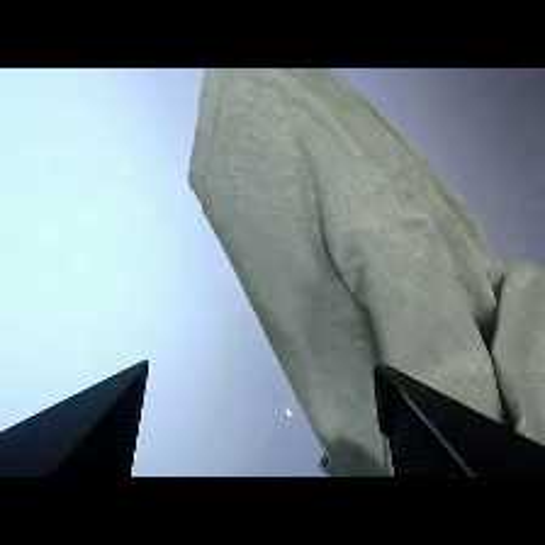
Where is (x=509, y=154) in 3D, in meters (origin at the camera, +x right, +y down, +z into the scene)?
(0.193, -0.097, 0.441)

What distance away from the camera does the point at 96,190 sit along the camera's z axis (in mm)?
309

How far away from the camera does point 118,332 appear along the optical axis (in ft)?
1.057

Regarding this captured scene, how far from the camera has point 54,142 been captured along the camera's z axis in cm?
29.8

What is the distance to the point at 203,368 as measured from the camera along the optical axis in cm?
34.1

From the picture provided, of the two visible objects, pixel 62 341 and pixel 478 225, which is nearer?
pixel 62 341

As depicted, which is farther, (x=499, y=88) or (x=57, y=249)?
(x=499, y=88)

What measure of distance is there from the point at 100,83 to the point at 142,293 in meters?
0.113

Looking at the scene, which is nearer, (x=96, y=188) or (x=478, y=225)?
(x=96, y=188)

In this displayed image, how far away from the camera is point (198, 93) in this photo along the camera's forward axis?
32.8cm

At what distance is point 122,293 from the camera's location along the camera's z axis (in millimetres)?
321

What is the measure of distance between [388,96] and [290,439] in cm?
23.1

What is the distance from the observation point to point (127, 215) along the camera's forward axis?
12.52 inches

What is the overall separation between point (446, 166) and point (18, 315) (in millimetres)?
299

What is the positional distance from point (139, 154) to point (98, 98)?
0.035 m

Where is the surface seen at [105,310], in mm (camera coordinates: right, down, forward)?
(-81, 15, 318)

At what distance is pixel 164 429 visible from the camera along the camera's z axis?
1.096 feet

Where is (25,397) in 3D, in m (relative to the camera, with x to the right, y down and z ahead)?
(-0.119, 0.060, 0.303)

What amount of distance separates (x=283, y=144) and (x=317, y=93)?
0.041 metres

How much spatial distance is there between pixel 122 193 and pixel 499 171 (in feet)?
0.938

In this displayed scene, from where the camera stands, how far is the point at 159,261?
32.8cm
